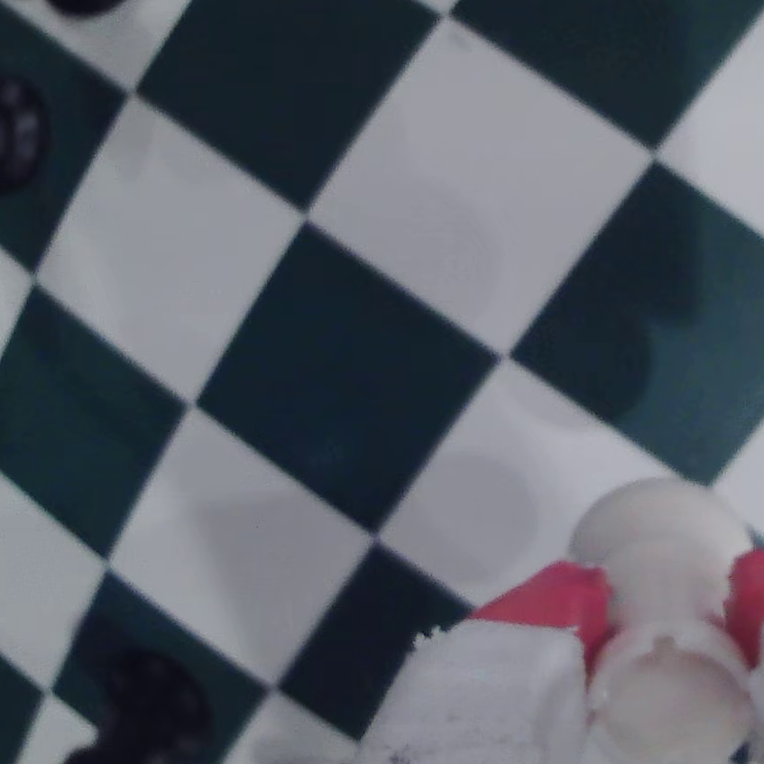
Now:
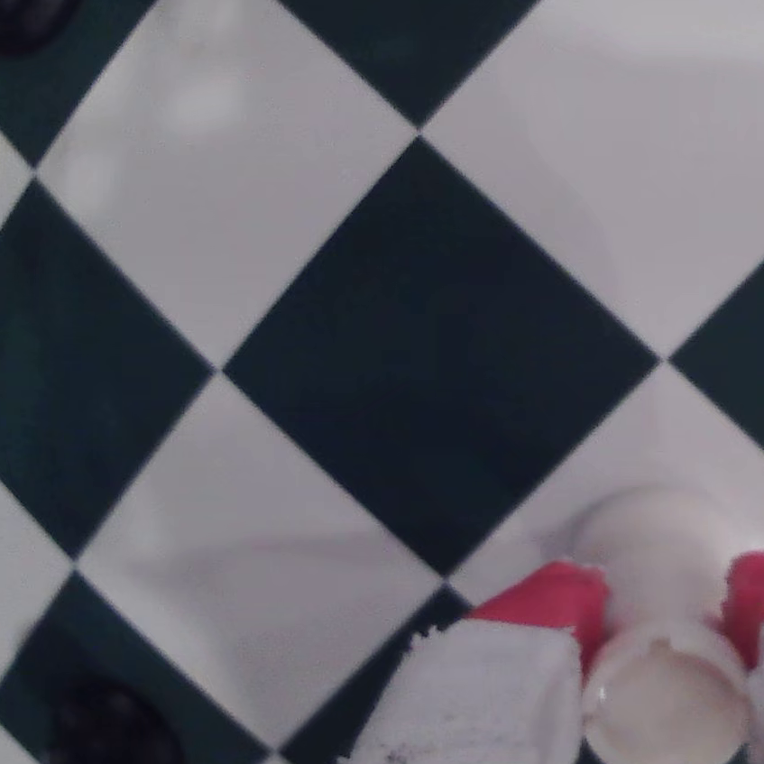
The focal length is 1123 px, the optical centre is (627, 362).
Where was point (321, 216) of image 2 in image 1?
[248, 285]
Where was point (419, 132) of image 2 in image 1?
[306, 217]
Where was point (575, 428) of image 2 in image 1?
[449, 414]
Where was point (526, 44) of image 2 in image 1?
[372, 140]
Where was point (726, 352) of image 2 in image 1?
[550, 344]
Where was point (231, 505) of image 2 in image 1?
[216, 503]
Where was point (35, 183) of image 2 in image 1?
[36, 286]
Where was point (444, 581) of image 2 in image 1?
[375, 537]
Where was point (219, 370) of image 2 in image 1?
[193, 404]
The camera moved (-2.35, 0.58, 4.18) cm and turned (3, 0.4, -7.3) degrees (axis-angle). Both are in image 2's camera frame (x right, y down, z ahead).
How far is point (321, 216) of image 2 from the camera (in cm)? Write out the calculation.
Match in image 1: (248, 285)
Lens distortion: too large to triangulate
Depth ≈ 12.0 cm
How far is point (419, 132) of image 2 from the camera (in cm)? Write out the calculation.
Match in image 1: (306, 217)
Lens distortion: too large to triangulate
Depth ≈ 11.8 cm
